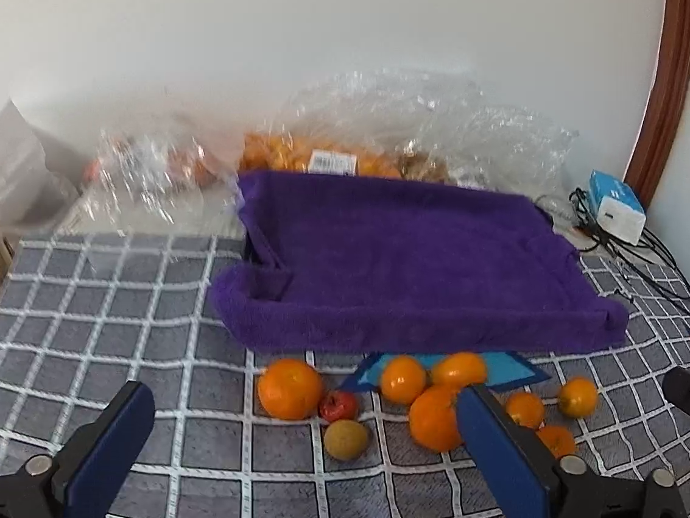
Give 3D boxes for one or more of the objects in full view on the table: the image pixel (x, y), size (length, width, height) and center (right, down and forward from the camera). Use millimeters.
1. red apple: [335, 405]; [21, 17, 16]; [-4, 92, 218] mm

